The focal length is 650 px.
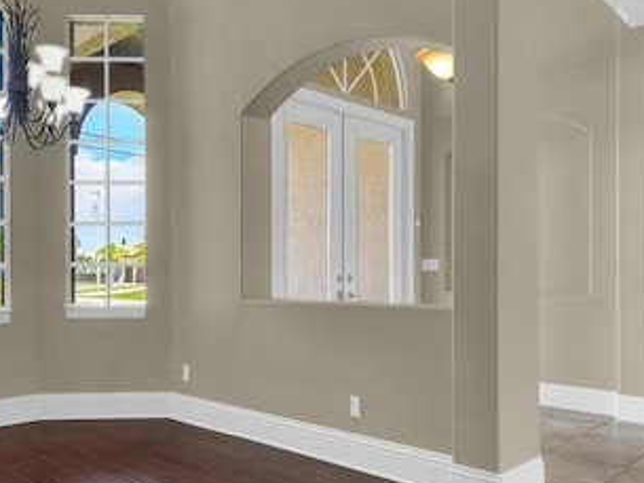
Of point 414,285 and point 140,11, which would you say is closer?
point 140,11

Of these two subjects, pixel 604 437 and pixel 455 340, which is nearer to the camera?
pixel 455 340

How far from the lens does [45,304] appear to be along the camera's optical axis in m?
5.07

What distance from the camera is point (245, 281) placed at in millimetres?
4650

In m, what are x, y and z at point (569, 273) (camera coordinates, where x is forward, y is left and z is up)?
(5.15, -1.97, -0.26)

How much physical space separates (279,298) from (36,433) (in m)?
2.01

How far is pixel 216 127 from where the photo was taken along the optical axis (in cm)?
489

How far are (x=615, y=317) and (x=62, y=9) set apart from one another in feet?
16.2

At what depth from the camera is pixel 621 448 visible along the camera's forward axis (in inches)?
161

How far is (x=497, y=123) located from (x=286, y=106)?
263 centimetres

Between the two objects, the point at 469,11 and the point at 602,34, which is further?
the point at 602,34

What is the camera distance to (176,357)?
5.13 m

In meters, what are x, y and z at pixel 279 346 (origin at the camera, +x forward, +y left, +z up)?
(4.31, 0.29, -0.72)

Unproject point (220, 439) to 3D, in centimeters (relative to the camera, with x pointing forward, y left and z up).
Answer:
(445, 71, -140)

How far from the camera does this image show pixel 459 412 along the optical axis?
10.4 ft

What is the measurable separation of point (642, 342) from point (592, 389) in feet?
1.80

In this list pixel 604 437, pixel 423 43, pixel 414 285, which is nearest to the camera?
pixel 423 43

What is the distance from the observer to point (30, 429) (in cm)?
471

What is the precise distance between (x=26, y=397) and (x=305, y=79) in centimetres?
323

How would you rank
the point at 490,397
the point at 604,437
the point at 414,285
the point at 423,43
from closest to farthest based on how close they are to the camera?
the point at 490,397 → the point at 423,43 → the point at 604,437 → the point at 414,285

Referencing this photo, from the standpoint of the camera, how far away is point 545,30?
17.2 feet

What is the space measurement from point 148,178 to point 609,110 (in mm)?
3607

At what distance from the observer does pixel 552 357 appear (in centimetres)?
521
